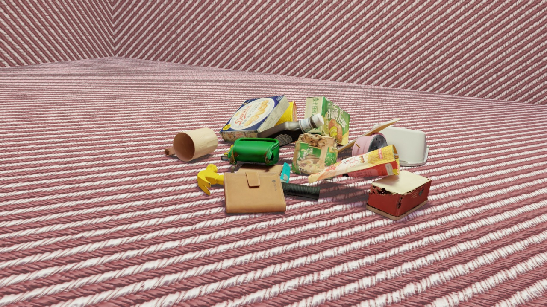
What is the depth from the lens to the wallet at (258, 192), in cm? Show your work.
Edge pixels: (224, 189), (283, 189)
Physical span across the view ≈ 13.1 cm
Span in pixels = 283 − 224 = 59 px
Focal length ≈ 390 px
Distance from the camera = focal length × physical span / span in pixels = 390 × 13.1 / 59 = 86.6 cm
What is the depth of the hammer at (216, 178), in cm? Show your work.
Edge pixels: (197, 182), (319, 187)
Physical span across the view ≈ 29.6 cm
Span in pixels = √((319 − 197)² + (187 − 182)²) = 122 px
Distance from the camera = focal length × physical span / span in pixels = 390 × 29.6 / 122 = 94.6 cm
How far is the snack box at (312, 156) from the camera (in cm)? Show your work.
Edge pixels: (293, 153), (337, 153)
Physical span across the view ≈ 12.5 cm
Span in pixels = 337 − 293 = 44 px
Distance from the camera = focal length × physical span / span in pixels = 390 × 12.5 / 44 = 110.8 cm
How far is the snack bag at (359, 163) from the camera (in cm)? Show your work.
Edge pixels: (308, 176), (399, 167)
Physical span across the view ≈ 22.3 cm
Span in pixels = √((399 − 308)² + (176 − 167)²) = 91 px
Distance from the camera = focal length × physical span / span in pixels = 390 × 22.3 / 91 = 95.6 cm
